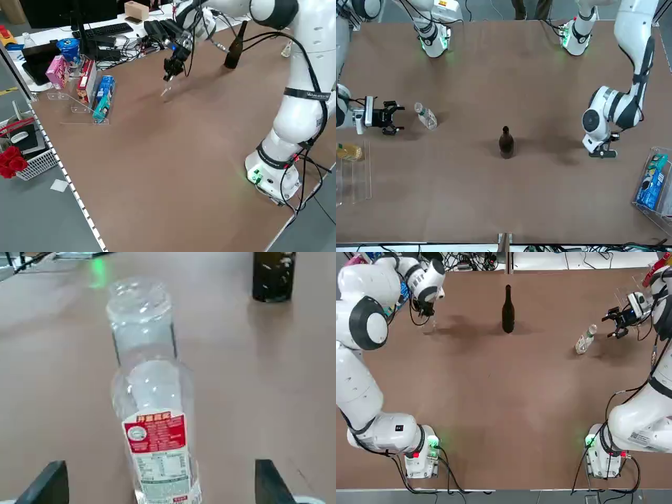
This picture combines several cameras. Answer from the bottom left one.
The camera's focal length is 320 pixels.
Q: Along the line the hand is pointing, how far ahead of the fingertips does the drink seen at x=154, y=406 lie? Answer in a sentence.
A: Projected onto the approach axis, the distance from the fingertips to the drink seen at x=154, y=406 comes to 62 millimeters.
